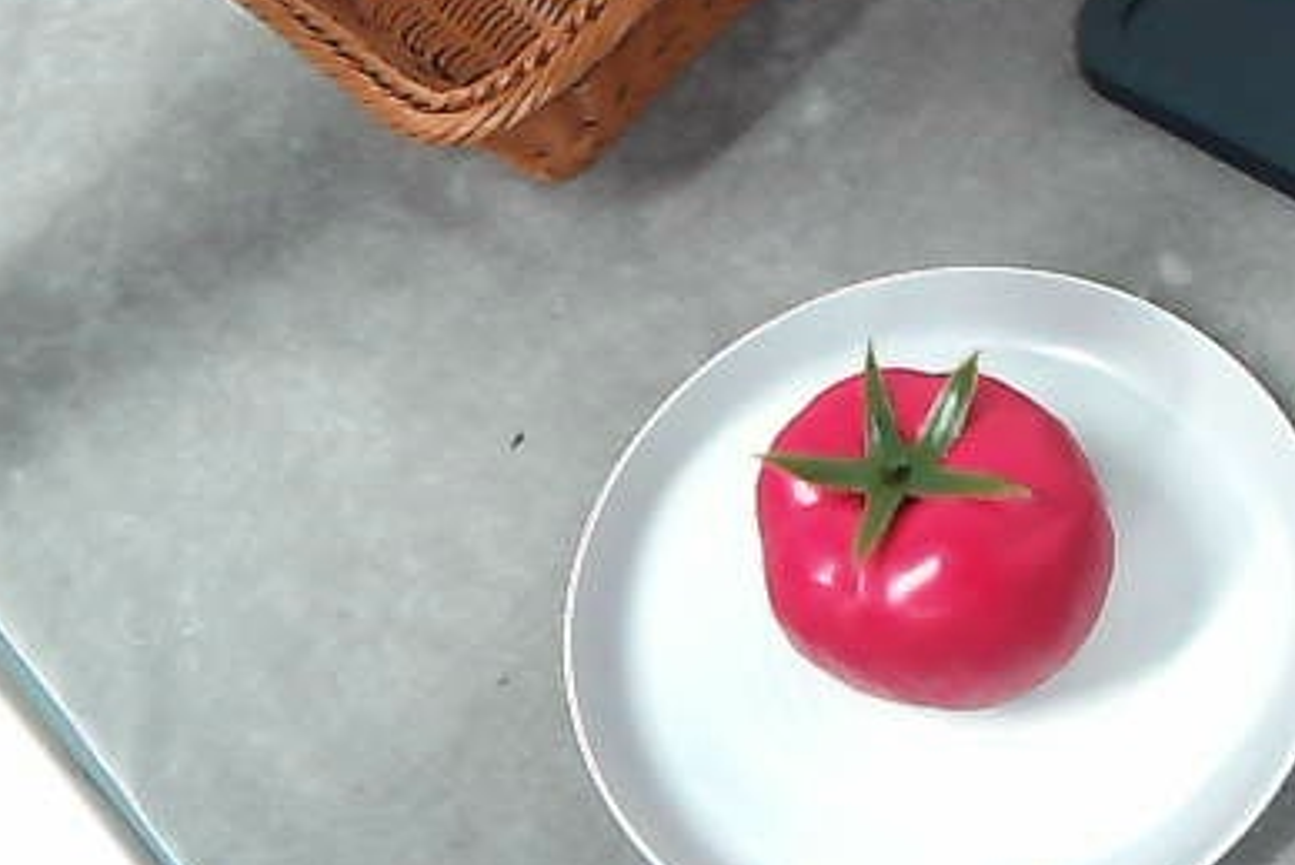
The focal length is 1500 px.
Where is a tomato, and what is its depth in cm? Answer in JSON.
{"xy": [936, 522], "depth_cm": 31.8}
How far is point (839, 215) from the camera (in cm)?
44.1
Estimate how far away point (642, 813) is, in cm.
36.6
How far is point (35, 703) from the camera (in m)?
0.47
